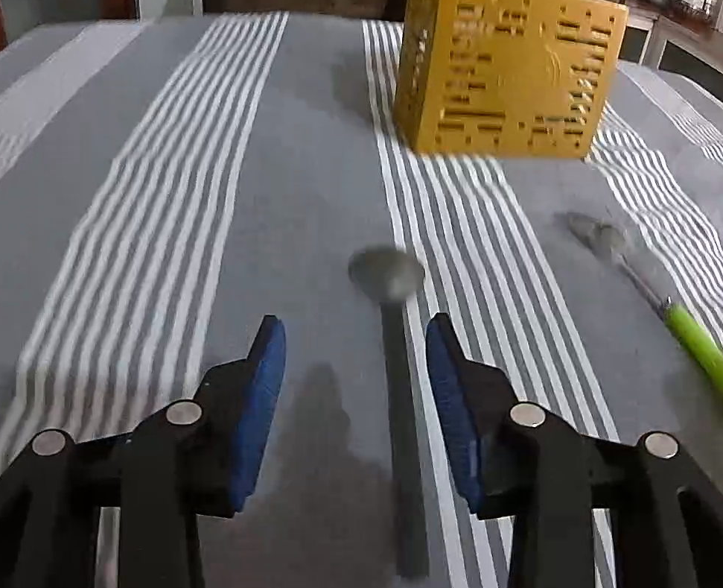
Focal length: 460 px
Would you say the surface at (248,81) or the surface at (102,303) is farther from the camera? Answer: surface at (248,81)
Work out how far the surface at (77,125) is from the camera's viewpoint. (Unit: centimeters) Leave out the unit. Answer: 28.9
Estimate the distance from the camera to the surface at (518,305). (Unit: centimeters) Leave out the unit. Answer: 22.5
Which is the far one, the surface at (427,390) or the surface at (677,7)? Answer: surface at (677,7)
